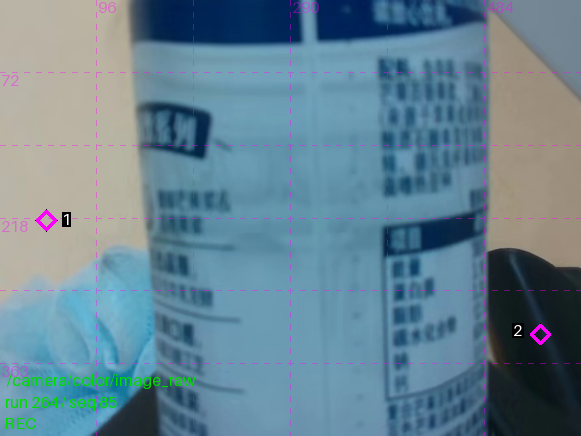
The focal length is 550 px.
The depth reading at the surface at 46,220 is 33 centimeters.
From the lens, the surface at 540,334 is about 29 centimeters away.
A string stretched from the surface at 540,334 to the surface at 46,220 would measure 28 centimeters.
